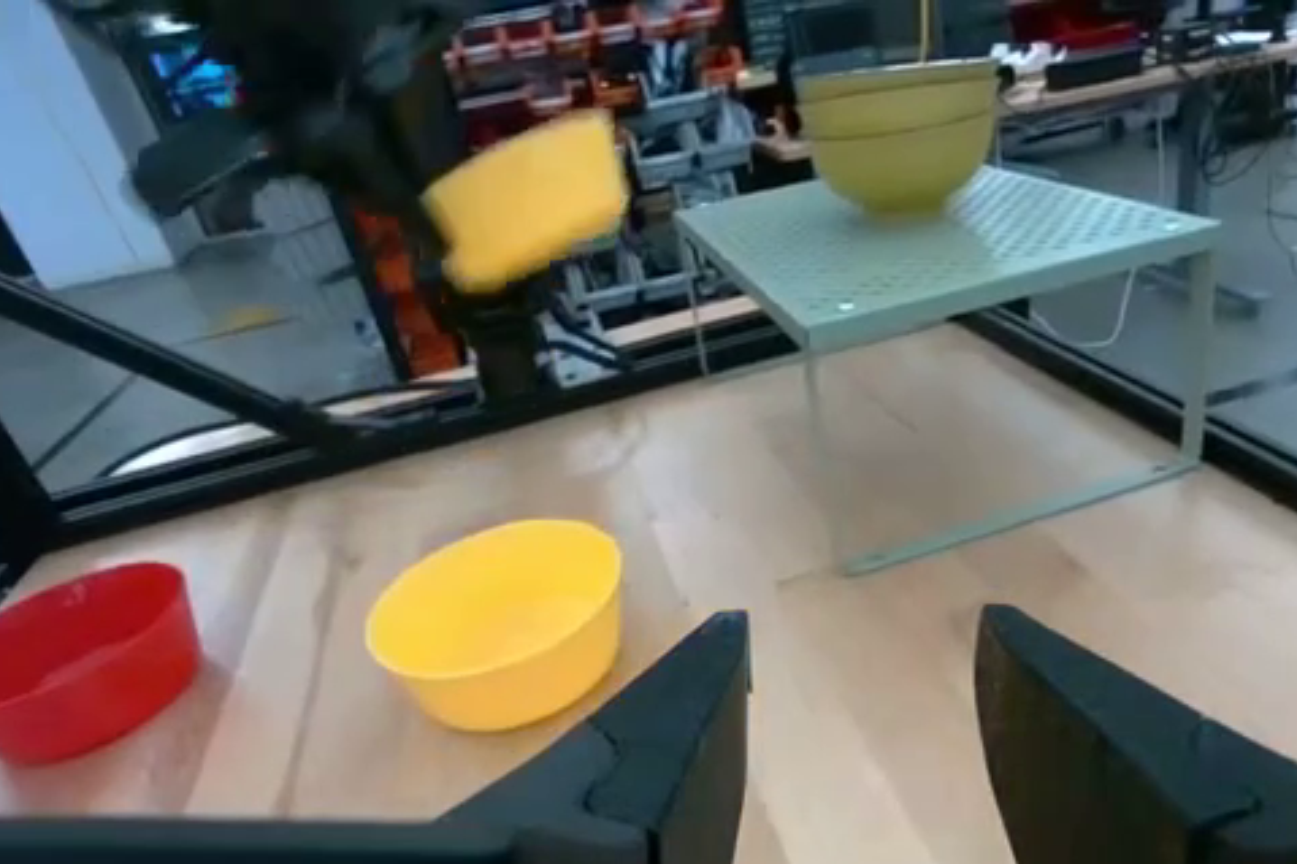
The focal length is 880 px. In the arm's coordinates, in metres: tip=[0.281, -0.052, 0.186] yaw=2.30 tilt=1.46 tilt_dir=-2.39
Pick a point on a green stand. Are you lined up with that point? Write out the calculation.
Green stand: pixel (984, 245)
Where the gripper would land, going straight down: below the picture
Offset right in the picture ~ 0.095 m
Offset up in the picture ~ 0.378 m
Picture right, in the arm's axes = (cos(yaw), sin(yaw)) = (cos(2.30), sin(2.30)) = (-0.666, 0.746)
Picture up, in the arm's axes = (-sin(yaw), cos(yaw)) = (-0.746, -0.666)
Move = offset right * picture right + offset up * picture up = 0.095 * (-0.666, 0.746) + 0.378 * (-0.746, -0.666) = (-0.345, -0.181) m
New position = tip + move = (0.281, -0.052) + (-0.345, -0.181) = (-0.064, -0.233) m
Distance to move = sqrt((-0.345)**2 + (-0.181)**2) = 0.390 m
Lined up (within 0.02 m)? 0.390 >= 0.02, so no
